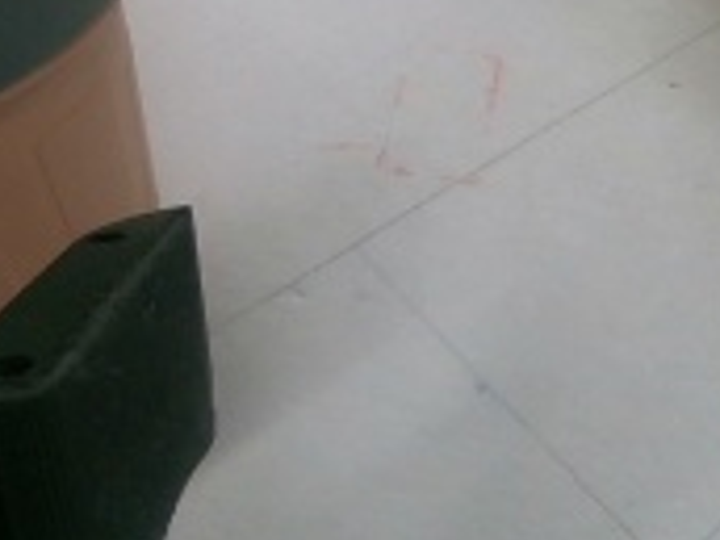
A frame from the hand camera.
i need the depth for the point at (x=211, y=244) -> Estimated at 19.8 centimeters.
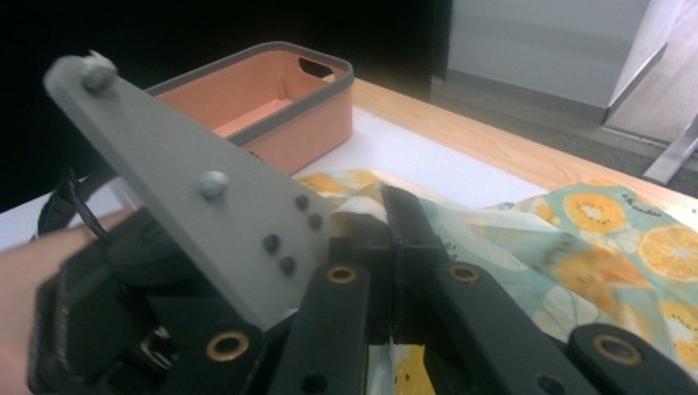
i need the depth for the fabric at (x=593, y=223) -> Estimated at 31.2 centimeters.
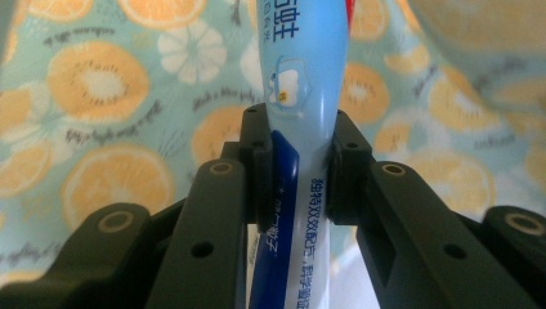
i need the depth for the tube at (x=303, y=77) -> Estimated at 8.4 centimeters.
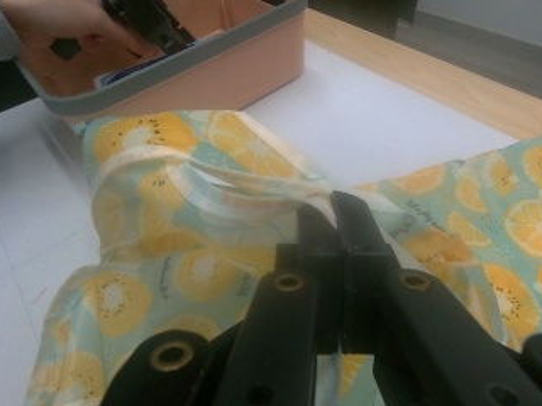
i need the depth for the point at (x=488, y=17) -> Estimated at 143.2 centimeters.
